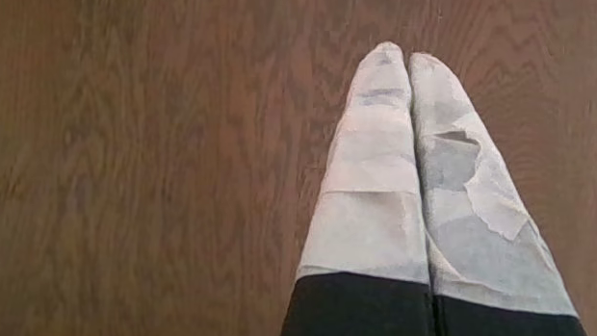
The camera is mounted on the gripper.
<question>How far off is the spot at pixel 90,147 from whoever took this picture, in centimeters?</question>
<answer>I'd estimate 63.6 centimeters.</answer>
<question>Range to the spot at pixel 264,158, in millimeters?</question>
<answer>Close to 623 millimeters.</answer>
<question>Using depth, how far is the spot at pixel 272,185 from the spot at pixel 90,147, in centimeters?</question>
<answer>About 18.5 centimeters, straight-line.</answer>
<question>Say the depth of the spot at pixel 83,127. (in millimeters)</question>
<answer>The spot at pixel 83,127 sits about 638 millimeters away.</answer>
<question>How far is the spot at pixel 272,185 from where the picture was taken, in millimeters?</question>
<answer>About 621 millimeters.</answer>
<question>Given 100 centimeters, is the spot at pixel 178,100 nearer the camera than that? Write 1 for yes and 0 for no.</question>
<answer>1</answer>
